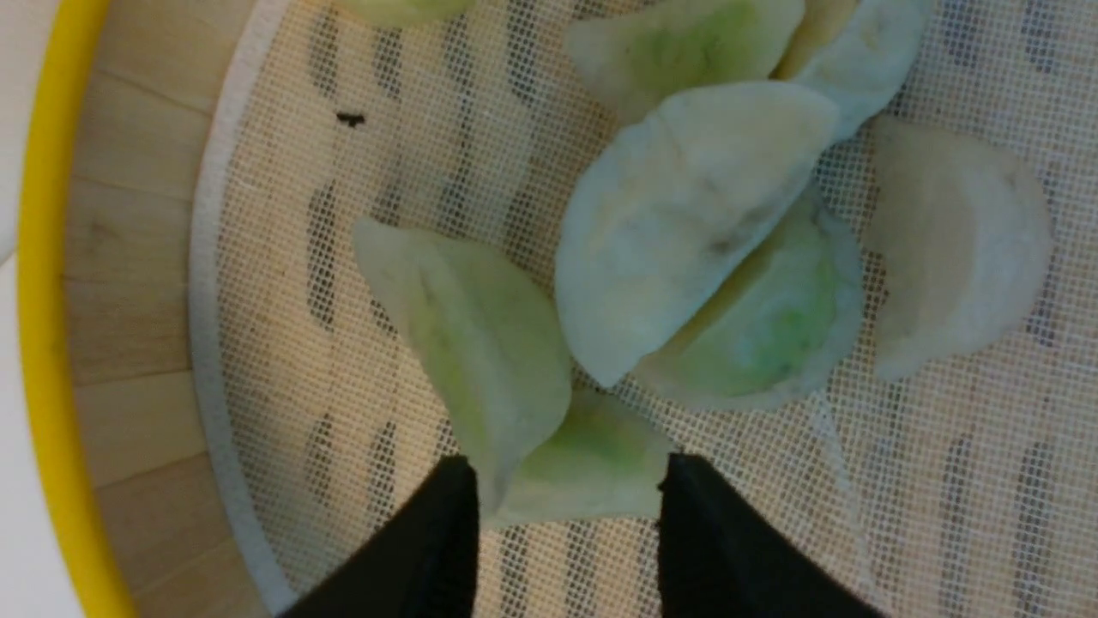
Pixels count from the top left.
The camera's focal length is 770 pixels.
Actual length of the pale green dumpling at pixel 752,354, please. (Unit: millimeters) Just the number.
41
